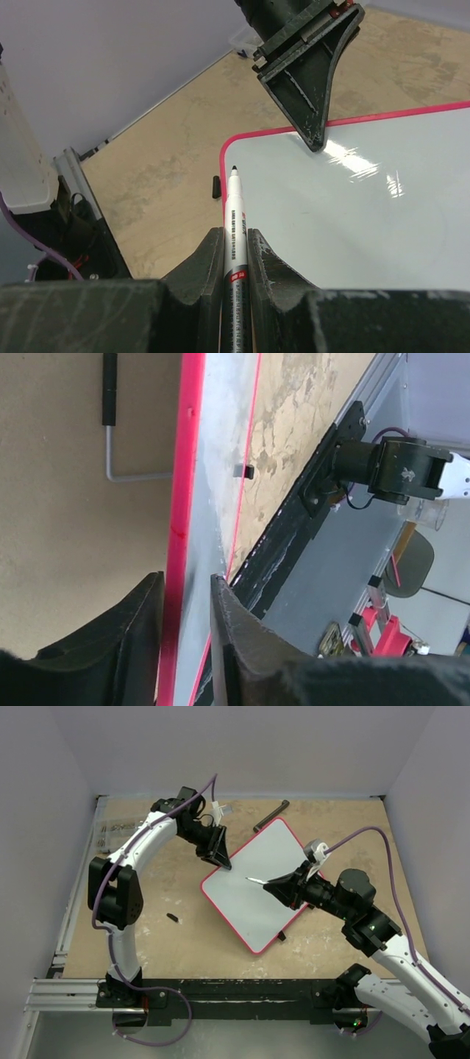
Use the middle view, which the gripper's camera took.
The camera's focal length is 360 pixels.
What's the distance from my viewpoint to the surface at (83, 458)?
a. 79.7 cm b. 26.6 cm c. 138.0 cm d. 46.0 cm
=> b
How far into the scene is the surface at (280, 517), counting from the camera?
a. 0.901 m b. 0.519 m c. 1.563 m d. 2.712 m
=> b
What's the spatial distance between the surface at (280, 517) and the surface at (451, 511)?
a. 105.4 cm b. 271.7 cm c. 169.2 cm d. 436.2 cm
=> b
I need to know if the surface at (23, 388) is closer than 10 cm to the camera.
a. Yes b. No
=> b
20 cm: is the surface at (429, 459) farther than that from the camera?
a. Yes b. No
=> a
